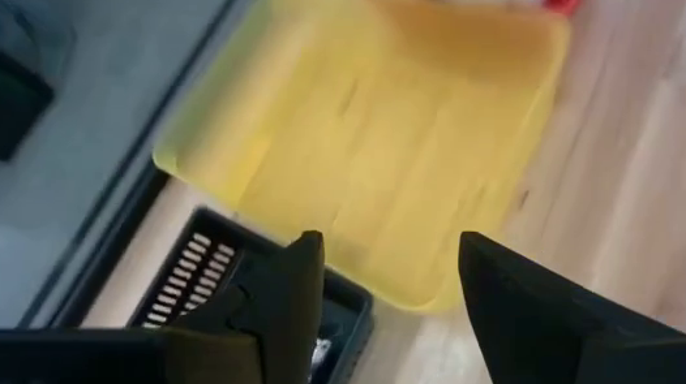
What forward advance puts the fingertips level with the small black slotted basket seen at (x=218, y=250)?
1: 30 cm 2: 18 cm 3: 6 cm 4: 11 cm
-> 2
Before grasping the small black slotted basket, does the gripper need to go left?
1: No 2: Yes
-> 2
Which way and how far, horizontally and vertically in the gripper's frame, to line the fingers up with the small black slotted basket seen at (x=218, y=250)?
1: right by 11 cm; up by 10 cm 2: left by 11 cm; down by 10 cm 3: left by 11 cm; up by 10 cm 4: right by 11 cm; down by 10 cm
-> 2
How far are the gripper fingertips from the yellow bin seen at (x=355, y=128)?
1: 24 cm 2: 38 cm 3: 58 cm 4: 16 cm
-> 1
